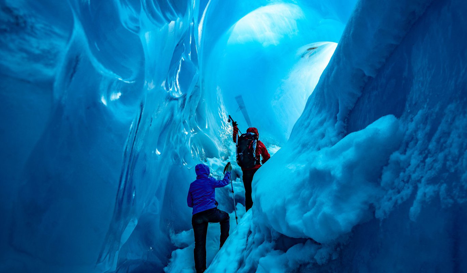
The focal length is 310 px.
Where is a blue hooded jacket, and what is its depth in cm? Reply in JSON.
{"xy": [204, 189], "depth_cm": 478.8}
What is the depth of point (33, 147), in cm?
303.3
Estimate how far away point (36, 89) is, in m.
2.955
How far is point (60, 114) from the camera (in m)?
3.177
